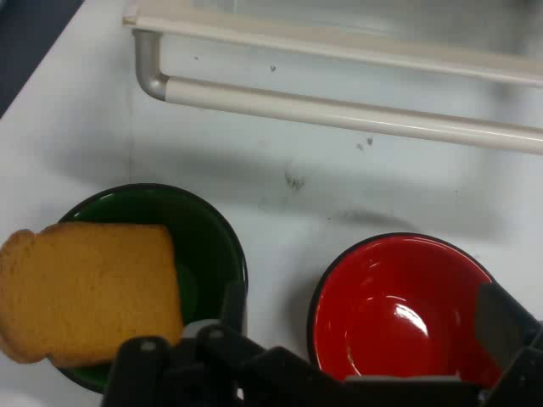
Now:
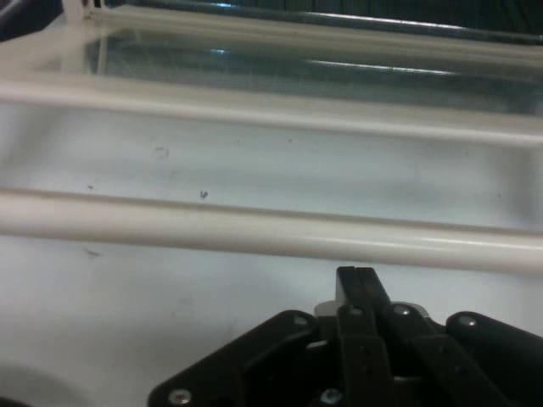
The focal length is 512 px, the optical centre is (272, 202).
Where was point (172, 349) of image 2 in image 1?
[254, 171]
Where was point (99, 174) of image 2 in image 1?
[201, 49]
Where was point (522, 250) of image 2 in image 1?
[459, 131]
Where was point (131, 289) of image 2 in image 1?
[227, 133]
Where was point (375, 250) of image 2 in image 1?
[379, 126]
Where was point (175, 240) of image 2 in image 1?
[271, 114]
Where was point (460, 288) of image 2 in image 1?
[441, 145]
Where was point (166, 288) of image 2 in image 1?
[249, 134]
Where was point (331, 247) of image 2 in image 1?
[355, 123]
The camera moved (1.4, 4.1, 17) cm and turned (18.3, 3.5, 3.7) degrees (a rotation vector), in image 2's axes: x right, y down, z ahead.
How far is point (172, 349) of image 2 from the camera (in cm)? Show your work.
In image 1: (254, 171)
Lens distortion: small
Without the rotation = (254, 171) rotated by (-18.3, -3.5, -3.7) degrees = (225, 340)
Parallax in x = 225 - 172 = 53 px
Pixels from centre = 225 - 272 = -47 px
Depth = (focal length × move right - pixels from centre × move ahead) / parallax = (512 × 1.4 - (-47) × 17) / 53 = (716.8 - (-799)) / 53 = 1515.8 / 53 = 28.6 cm
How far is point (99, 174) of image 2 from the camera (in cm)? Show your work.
In image 1: (201, 49)
Lens distortion: small
Without the rotation = (201, 49) rotated by (-18.3, -3.5, -3.7) degrees = (168, 222)
Parallax in x = 168 - 99 = 69 px
Pixels from centre = 168 - 272 = -104 px
Depth = (focal length × move right - pixels from centre × move ahead) / parallax = (512 × 1.4 - (-104) × 17) / 69 = (716.8 - (-1768)) / 69 = 2484.8 / 69 = 36.0 cm
